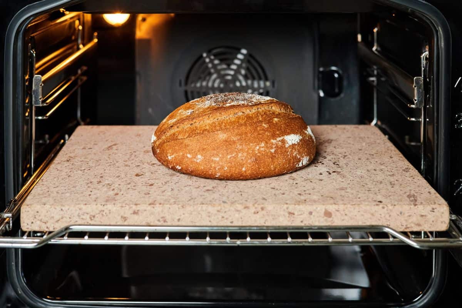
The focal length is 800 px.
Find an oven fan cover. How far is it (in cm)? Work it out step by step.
Position in the image: (226, 73)
Edge pixels: (186, 75), (266, 72)
Size in the image = √((266 - 186)² + (75 - 72)²) = 80 px
Real size ≈ 14.5 cm
Distance from the camera = focal length · real size / size in the image = 800 · 14.5 / 80 = 145.0 cm
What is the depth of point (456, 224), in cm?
105.4
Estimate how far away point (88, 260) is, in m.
1.26
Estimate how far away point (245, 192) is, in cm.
106.1
